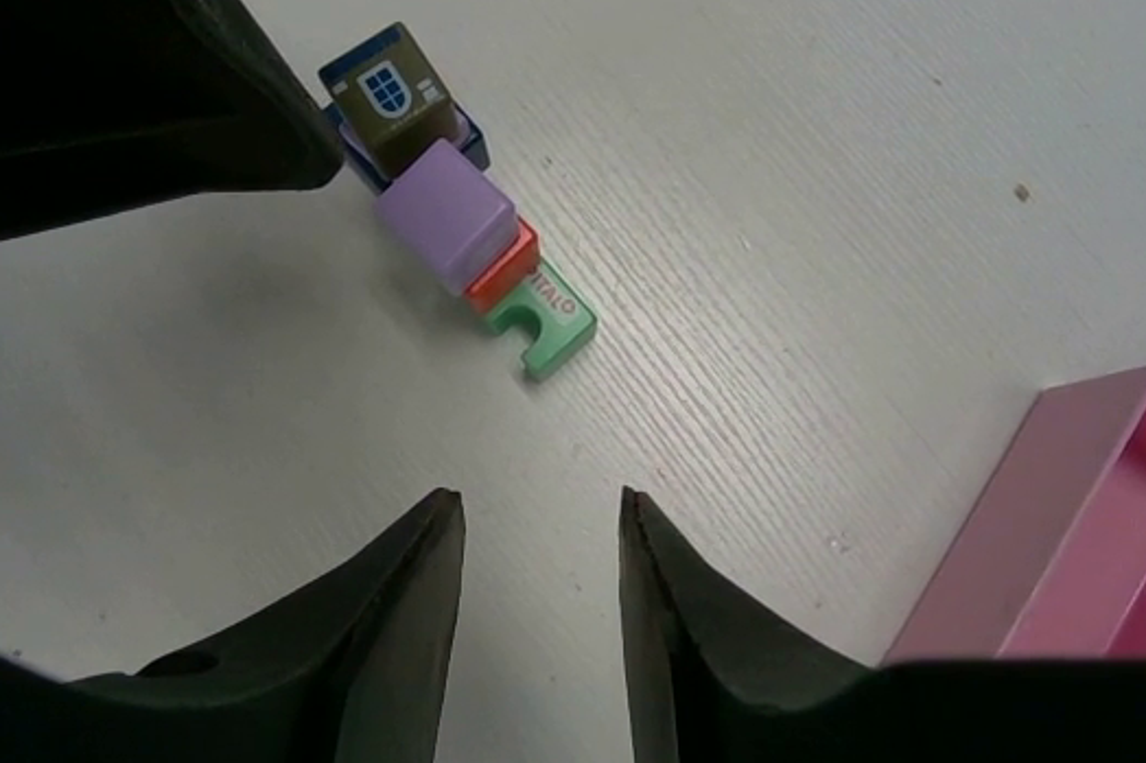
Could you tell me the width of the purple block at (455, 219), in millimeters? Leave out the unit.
36
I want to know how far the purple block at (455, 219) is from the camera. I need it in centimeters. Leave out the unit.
24.2
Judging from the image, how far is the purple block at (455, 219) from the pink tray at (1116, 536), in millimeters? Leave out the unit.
271
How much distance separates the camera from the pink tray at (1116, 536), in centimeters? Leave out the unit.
32.2
